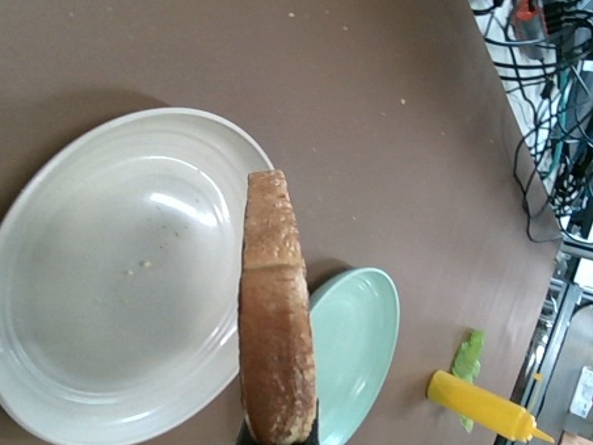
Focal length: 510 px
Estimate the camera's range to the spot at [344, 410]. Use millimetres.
Approximately 521 millimetres.
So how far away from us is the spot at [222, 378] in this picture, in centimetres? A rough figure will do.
Looks like 35 centimetres.
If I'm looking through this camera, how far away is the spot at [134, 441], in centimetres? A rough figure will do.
I'd estimate 30 centimetres.
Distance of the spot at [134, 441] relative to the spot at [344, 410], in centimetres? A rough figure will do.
About 27 centimetres, straight-line.
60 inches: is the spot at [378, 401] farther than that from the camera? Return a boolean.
False
